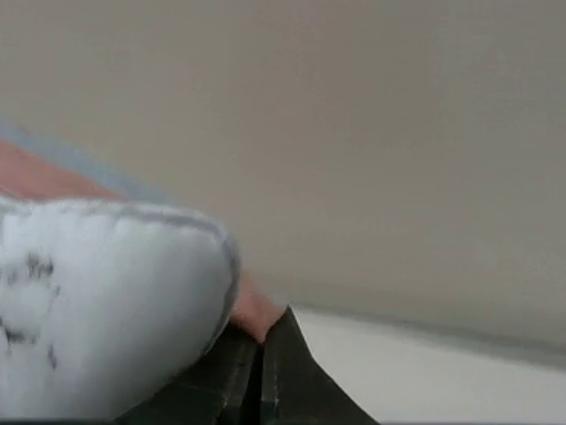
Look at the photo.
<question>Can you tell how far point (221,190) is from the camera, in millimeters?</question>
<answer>618 mm</answer>
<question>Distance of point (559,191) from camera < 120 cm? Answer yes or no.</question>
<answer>yes</answer>
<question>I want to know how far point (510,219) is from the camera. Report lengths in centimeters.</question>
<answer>52.2 cm</answer>
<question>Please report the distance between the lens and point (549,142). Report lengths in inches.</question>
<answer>18.0 in</answer>
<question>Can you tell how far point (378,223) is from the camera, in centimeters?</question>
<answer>58.0 cm</answer>
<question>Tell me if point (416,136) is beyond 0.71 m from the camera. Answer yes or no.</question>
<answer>no</answer>
